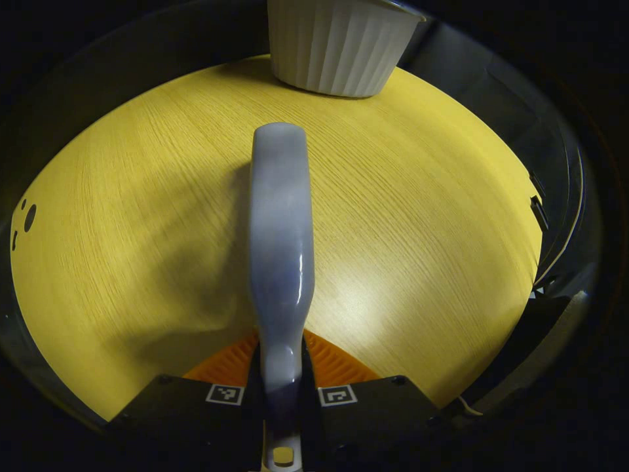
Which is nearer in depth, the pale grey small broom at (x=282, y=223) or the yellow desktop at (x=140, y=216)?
the pale grey small broom
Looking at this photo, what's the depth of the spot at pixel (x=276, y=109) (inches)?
approx. 7.1 in
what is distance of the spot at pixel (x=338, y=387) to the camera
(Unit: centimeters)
approx. 6.5 cm
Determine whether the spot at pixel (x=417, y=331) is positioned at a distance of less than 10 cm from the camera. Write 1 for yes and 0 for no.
0
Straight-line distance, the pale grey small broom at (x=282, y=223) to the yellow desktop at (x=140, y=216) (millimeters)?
approx. 121 mm
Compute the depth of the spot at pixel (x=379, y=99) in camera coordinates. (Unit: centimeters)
approx. 23.2 cm
